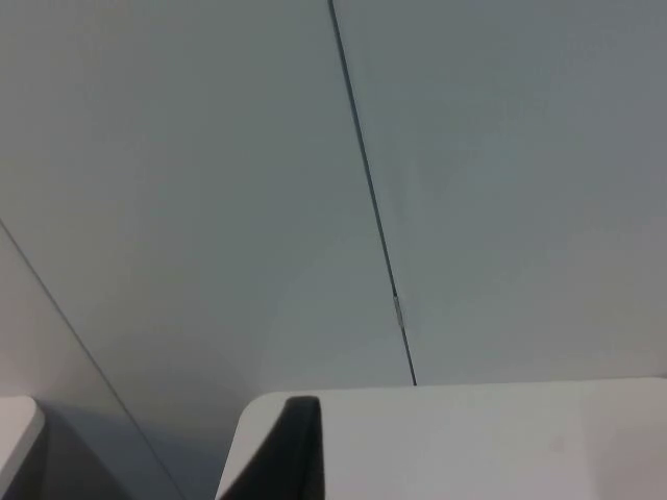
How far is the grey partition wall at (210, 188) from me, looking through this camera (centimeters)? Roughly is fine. 60 cm
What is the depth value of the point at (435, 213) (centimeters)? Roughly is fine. 59 cm
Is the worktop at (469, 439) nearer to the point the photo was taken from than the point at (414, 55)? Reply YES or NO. NO
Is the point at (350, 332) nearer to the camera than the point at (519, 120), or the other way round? the point at (519, 120)
